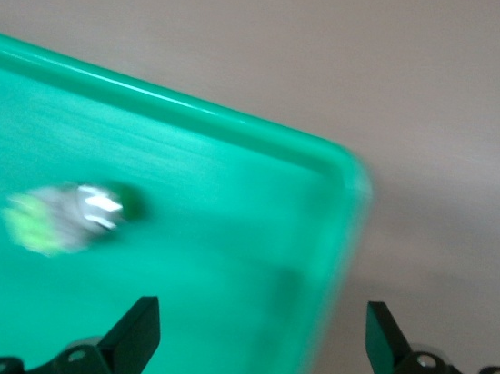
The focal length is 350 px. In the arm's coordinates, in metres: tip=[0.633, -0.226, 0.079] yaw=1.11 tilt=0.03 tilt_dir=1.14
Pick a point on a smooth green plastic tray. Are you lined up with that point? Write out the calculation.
Smooth green plastic tray: pixel (243, 241)
Going straight down, the gripper lands at: (267, 267)
Gap right in the picture ~ -0.016 m
Gap up in the picture ~ 0.019 m
Picture right, in the arm's axes = (cos(yaw), sin(yaw)) = (cos(1.11), sin(1.11)) = (0.445, 0.896)
Picture up, in the arm's axes = (-sin(yaw), cos(yaw)) = (-0.896, 0.445)
Move = gap right * picture right + gap up * picture up = -0.016 * (0.445, 0.896) + 0.019 * (-0.896, 0.445) = (-0.024, -0.006) m
Target = tip + move = (0.633, -0.226) + (-0.024, -0.006) = (0.609, -0.232) m
Distance to move = sqrt((-0.024)**2 + (-0.006)**2) = 0.025 m
Lined up (within 0.02 m)? 0.025 >= 0.02, so no
